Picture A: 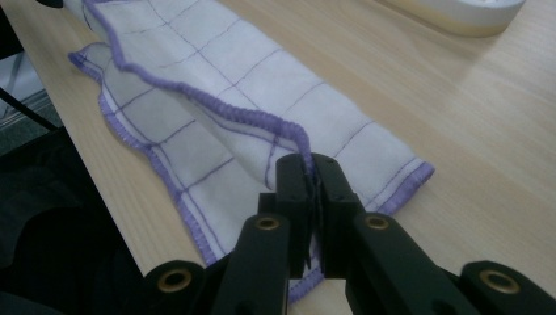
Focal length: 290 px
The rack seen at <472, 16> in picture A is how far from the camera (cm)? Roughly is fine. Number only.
21
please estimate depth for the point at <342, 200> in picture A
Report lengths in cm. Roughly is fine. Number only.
7
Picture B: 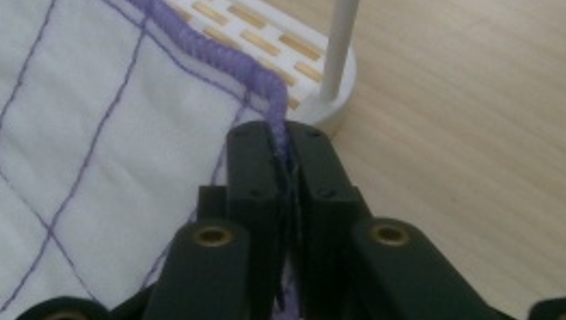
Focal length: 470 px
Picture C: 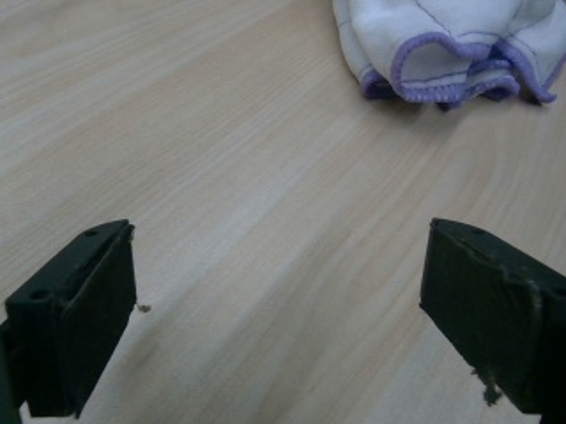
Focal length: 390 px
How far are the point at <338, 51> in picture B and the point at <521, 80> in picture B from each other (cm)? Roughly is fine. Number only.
11
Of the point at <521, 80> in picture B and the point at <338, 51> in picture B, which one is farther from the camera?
point at <521, 80> in picture B
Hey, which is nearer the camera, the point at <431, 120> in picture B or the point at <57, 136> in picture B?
point at <57, 136> in picture B
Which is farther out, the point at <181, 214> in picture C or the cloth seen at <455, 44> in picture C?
cloth seen at <455, 44> in picture C
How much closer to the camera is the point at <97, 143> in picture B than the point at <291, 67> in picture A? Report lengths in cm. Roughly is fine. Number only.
5
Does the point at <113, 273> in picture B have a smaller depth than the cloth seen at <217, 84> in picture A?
Yes
